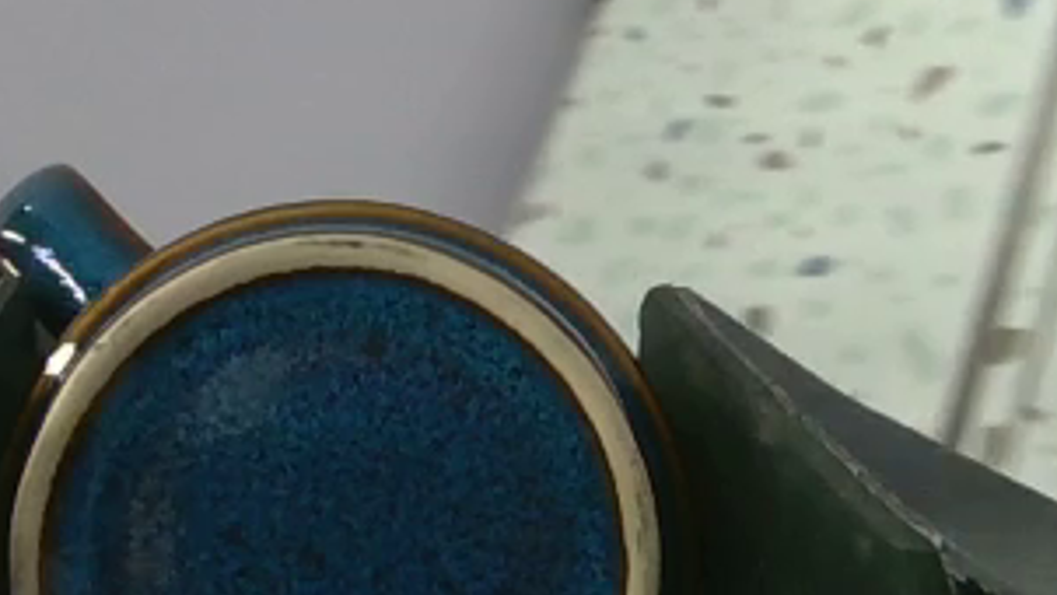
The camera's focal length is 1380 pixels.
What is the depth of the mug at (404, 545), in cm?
11.0
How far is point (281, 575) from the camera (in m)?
0.110
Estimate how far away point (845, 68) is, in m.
0.699
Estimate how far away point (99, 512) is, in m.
0.111
